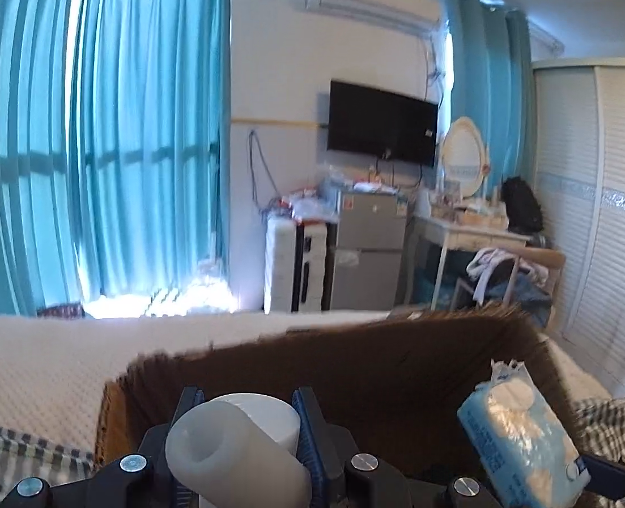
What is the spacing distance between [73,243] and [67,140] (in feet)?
2.053

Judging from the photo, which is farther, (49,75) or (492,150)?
(492,150)

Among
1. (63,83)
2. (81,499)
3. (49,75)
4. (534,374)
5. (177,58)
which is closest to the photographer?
(81,499)

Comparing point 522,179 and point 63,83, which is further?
point 522,179

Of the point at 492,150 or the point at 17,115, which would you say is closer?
the point at 17,115

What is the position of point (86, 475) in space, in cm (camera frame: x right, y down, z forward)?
(-18.5, 18.3, 20.3)

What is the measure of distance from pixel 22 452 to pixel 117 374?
149mm

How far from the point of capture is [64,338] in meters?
0.374

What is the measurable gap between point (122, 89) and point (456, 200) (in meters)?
2.141

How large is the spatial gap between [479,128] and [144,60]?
2.209 m

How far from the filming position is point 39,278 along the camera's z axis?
1337 mm

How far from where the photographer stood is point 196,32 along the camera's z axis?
5.636 ft

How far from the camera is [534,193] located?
236.8cm

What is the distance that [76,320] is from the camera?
428 millimetres

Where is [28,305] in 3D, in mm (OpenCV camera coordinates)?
(-1200, 177, 1118)

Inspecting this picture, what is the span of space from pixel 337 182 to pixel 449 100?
3.481ft

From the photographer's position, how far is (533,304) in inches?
57.42

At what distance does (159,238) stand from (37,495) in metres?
2.149

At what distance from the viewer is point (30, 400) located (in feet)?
0.836

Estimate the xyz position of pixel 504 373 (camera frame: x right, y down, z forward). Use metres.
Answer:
(0.096, 0.052, 0.144)

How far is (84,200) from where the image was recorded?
1.749 meters

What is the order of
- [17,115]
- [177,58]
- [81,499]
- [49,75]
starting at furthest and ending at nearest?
[177,58], [49,75], [17,115], [81,499]

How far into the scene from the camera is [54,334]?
38.0 cm
